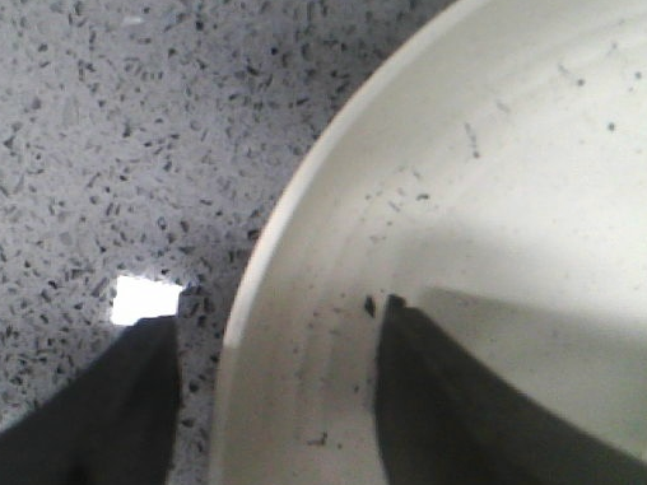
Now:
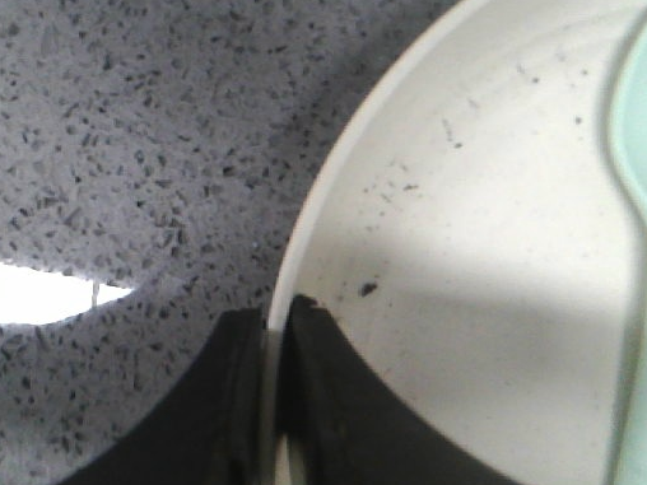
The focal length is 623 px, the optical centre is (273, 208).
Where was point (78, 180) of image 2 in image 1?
[103, 249]
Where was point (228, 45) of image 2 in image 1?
[247, 102]
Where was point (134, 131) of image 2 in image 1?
[155, 198]
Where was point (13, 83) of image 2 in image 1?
[38, 156]
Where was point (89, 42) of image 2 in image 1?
[108, 110]
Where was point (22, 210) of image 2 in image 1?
[51, 282]
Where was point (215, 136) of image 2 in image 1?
[238, 198]
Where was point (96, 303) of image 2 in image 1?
hidden
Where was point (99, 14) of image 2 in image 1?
[117, 81]
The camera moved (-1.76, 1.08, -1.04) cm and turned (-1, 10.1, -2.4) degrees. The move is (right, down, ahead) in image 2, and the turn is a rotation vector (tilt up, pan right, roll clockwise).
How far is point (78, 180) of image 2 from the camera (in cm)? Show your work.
Match in image 1: (103, 249)
Lens distortion: small
Without the rotation = (103, 249) rotated by (1, -10.1, 2.4) degrees = (-24, 230)
Parallax in x = -24 - 78 = -102 px
Pixels from centre = -24 - 273 = -297 px
Depth = (focal length · move right - pixels from centre · move ahead) / parallax = (623 · (-1.76) - (-297) · (-1.04)) / (-102) = (-1096.48 - 308.88) / (-102) = -1405.36 / (-102) = 13.8 cm
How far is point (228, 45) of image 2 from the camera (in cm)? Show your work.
Match in image 1: (247, 102)
Lens distortion: small
Without the rotation = (247, 102) rotated by (1, -10.1, 2.4) degrees = (140, 85)
Parallax in x = 140 - 228 = -88 px
Pixels from centre = 140 - 273 = -133 px
Depth = (focal length · move right - pixels from centre · move ahead) / parallax = (623 · (-1.76) - (-133) · (-1.04)) / (-88) = (-1096.48 - 138.32) / (-88) = -1234.8 / (-88) = 14.0 cm
